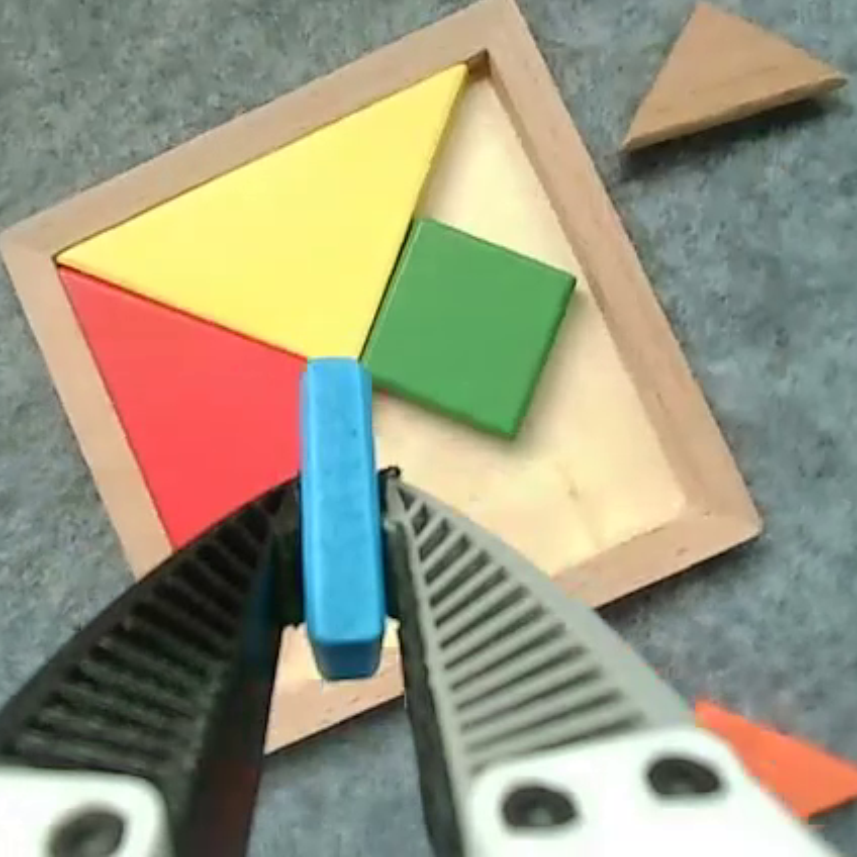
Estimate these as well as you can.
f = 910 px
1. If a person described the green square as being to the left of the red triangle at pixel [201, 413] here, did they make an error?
Yes.
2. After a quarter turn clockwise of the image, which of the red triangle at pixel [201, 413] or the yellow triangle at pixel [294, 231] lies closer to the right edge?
The yellow triangle.
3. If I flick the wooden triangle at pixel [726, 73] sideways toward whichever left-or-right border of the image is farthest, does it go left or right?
Left.
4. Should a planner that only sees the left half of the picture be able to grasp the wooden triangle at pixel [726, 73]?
No.
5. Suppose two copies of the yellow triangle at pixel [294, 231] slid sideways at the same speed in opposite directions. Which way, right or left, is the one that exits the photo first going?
Left.
